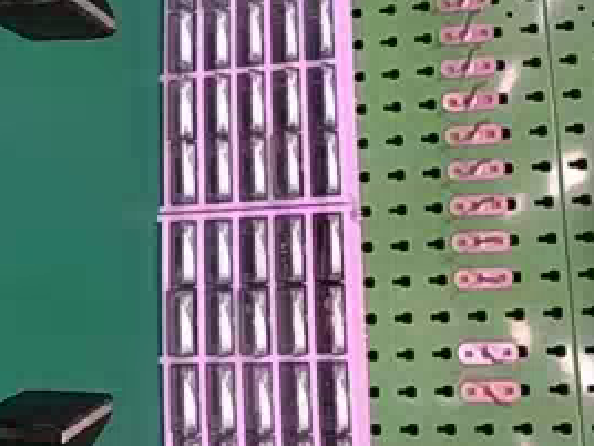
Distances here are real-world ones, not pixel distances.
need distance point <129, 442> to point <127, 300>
About 14.2 centimeters.
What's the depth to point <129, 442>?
About 50.2 centimeters.
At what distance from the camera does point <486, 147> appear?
About 64.3 centimeters.
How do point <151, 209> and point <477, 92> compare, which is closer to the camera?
Point <151, 209>.
